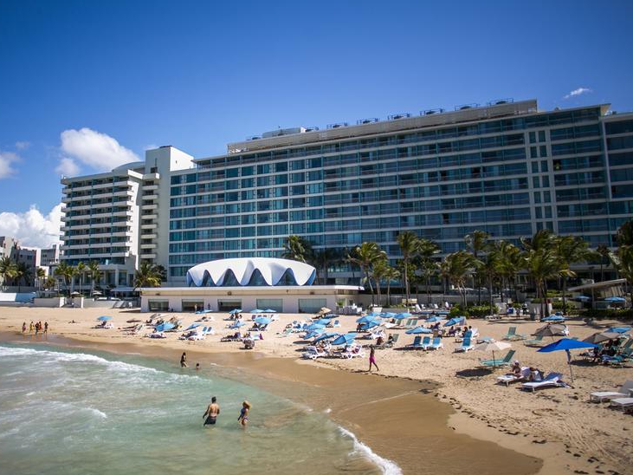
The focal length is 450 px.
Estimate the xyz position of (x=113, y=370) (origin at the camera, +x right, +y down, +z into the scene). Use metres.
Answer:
(-14.36, 9.39, 31.23)

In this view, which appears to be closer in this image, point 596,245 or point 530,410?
point 530,410

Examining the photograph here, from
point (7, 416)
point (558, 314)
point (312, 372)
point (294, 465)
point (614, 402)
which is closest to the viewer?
point (294, 465)

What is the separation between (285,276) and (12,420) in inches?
2101

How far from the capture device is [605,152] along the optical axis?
263 ft

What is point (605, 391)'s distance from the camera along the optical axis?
62.0 feet

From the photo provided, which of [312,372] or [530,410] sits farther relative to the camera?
[312,372]

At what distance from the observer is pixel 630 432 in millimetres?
14592

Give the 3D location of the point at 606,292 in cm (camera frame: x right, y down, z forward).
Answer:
(3949, 756, 6323)

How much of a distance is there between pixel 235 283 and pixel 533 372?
186 feet

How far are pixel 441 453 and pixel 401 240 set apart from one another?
55450 mm

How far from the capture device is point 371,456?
14.6 m

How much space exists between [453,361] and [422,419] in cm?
1077

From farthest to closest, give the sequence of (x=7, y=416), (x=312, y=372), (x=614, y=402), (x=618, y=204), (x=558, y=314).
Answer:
1. (x=618, y=204)
2. (x=558, y=314)
3. (x=312, y=372)
4. (x=7, y=416)
5. (x=614, y=402)

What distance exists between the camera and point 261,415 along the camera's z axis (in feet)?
64.5

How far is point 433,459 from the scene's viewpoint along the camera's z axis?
13896 mm

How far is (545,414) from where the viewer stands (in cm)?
1696

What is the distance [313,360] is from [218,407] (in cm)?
1285

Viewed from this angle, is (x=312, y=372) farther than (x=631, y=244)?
No

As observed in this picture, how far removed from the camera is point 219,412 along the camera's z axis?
783 inches

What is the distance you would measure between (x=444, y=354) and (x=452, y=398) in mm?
10175

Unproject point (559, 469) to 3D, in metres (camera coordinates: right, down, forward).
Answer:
(6.64, 6.35, 12.61)

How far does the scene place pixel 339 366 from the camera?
95.0ft
